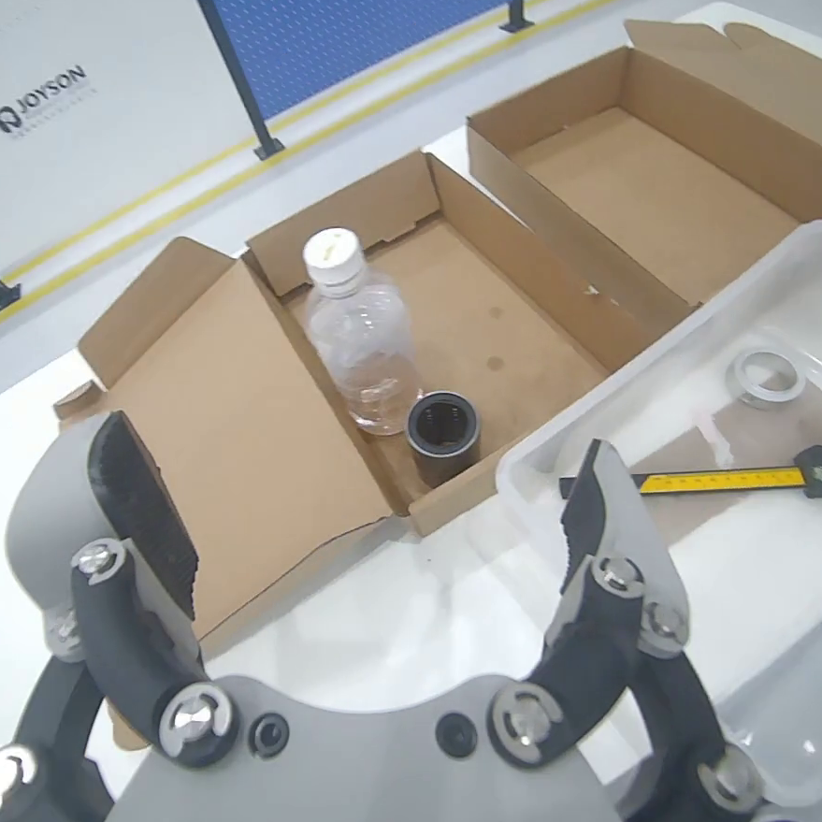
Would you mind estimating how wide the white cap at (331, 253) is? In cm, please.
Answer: Around 3.1 cm.
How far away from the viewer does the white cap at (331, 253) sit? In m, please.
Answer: Around 0.237 m.
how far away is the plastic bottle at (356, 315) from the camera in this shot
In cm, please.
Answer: Around 26.9 cm.
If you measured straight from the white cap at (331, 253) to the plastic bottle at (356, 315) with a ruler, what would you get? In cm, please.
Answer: Around 4.3 cm.
